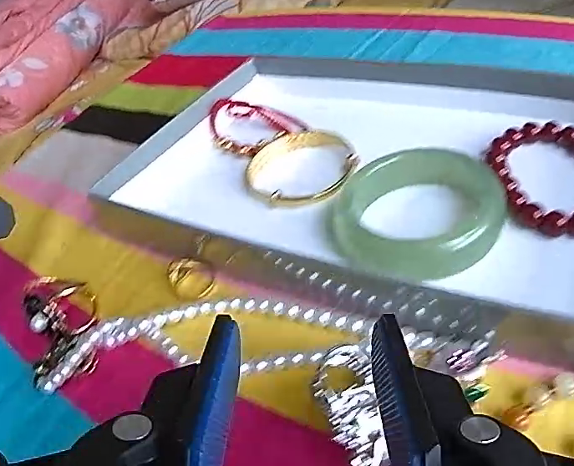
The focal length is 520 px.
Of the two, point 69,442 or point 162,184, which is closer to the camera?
point 69,442

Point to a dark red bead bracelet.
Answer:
(507, 173)

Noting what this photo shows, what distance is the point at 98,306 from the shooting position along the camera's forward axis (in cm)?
25.6

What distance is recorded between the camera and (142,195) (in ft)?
1.024

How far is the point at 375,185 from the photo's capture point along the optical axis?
0.814ft

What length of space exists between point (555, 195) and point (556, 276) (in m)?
0.053

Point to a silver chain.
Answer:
[353, 407]

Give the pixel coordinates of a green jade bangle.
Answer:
(419, 258)

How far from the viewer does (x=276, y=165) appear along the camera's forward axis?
302 mm

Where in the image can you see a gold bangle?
(302,141)

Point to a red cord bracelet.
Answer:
(236,111)

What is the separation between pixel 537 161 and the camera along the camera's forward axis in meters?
0.246

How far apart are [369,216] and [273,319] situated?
0.069 m

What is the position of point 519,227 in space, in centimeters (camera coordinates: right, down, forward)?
(10.4, -0.2, 21.5)

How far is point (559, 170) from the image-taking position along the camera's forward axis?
0.237 m

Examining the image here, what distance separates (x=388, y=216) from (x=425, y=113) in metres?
0.098

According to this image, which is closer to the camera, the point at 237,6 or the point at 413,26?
the point at 413,26

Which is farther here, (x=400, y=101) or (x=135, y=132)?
(x=135, y=132)

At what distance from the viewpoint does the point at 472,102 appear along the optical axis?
0.960 ft

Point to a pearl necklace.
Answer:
(122, 331)

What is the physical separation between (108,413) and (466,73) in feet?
0.880

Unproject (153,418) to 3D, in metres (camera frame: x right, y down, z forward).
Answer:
(-0.023, 0.032, 0.081)

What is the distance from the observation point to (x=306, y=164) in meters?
0.296
